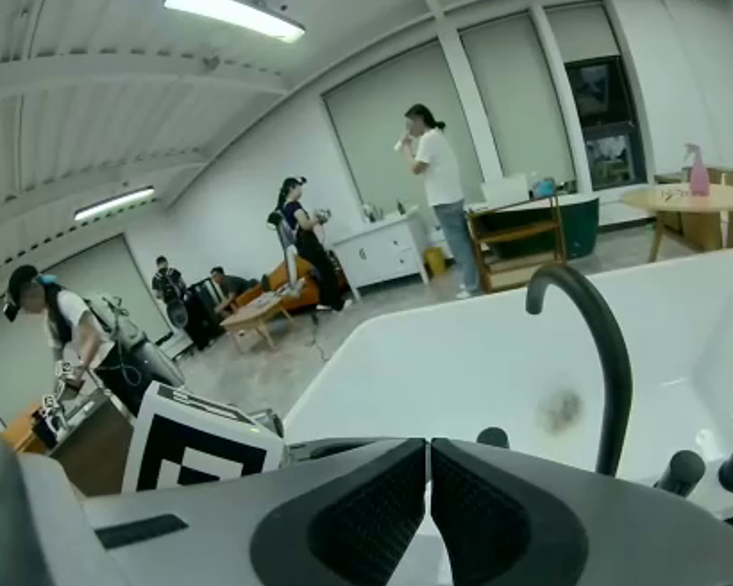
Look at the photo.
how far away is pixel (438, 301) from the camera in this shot Roughly 2.31 meters
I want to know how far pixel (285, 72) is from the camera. Roughly 2.69 meters
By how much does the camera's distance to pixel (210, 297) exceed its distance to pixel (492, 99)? Roughly 2.38 meters
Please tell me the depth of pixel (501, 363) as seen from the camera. Roughly 0.83 meters
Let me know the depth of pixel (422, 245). Roughly 2.93 meters
